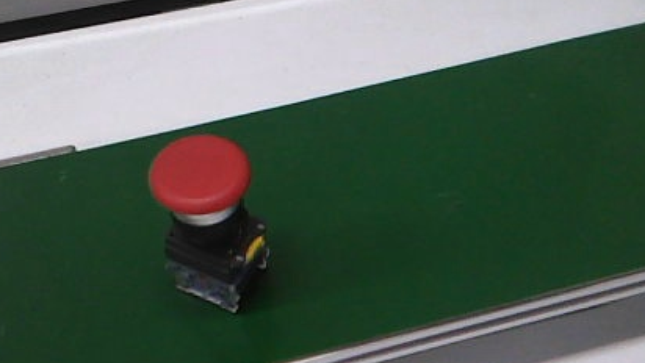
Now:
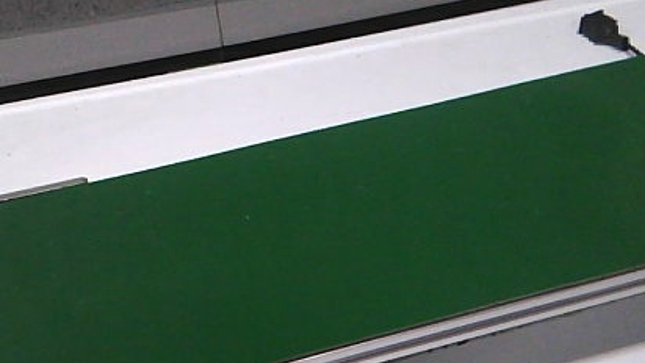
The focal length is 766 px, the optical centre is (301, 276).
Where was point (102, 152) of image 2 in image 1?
[93, 104]
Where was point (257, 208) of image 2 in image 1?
[261, 184]
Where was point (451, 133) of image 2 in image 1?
[472, 100]
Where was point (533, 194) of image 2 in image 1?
[559, 174]
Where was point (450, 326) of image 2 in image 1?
[466, 323]
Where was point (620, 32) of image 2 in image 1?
out of view
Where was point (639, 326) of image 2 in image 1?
out of view
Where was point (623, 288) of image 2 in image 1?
out of view
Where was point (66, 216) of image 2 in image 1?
[54, 189]
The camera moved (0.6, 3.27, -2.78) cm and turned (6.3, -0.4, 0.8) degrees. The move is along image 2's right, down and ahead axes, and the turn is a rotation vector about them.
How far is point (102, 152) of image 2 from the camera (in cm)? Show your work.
In image 1: (93, 104)
Lens distortion: small
Without the rotation = (93, 104) rotated by (-6.3, 0.4, -0.8) degrees = (101, 194)
Parallax in y = 194 − 152 = 42 px
Pixels from centre = 194 − 276 = -82 px
Depth = (focal length × move down − pixels from centre × move ahead) / parallax = (766 × 3.27 − (-82) × (-2.78)) / 42 = (2504.82 − 227.96) / 42 = 2276.86 / 42 = 54.2 cm
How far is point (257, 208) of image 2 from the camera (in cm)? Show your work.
In image 1: (261, 184)
Lens distortion: small
Without the rotation = (261, 184) rotated by (-6.3, 0.4, -0.8) degrees = (266, 269)
Parallax in y = 269 − 208 = 61 px
Pixels from centre = 269 − 276 = -7 px
Depth = (focal length × move down − pixels from centre × move ahead) / parallax = (766 × 3.27 − (-7) × (-2.78)) / 61 = (2504.82 − 19.46) / 61 = 2485.36 / 61 = 40.7 cm
